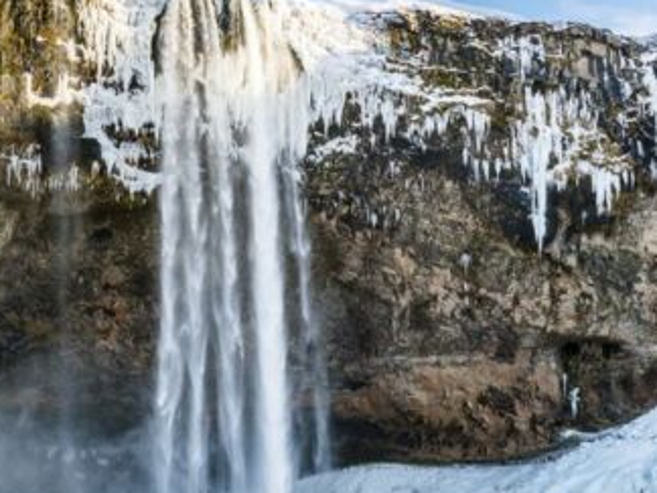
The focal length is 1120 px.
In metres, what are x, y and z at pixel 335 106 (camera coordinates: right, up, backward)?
(0.33, 6.34, -52.18)

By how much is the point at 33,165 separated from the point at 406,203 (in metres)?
17.0

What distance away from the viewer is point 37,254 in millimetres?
51807

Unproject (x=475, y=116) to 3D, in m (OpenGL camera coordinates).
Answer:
(7.00, 6.11, -54.09)

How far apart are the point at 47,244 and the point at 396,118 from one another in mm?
17055

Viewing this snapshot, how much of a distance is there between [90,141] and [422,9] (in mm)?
17517

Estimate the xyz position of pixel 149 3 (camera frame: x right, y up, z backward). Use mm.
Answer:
(-7812, 10526, -50269)

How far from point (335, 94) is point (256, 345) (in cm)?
1218

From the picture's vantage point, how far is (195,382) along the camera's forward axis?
51.4m

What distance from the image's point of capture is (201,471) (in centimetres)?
5305

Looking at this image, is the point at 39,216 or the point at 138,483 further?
the point at 138,483

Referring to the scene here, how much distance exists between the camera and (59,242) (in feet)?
170

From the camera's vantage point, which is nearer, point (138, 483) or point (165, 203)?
point (165, 203)

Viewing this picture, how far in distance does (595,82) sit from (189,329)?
2368 centimetres

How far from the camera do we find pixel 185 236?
51.5 meters

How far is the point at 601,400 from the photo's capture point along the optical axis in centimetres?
5810

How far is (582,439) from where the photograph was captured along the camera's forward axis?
57.0m

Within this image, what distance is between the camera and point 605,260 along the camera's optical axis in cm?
5573

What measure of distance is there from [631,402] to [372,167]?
19.0 metres

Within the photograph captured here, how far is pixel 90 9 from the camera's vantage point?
4858 centimetres
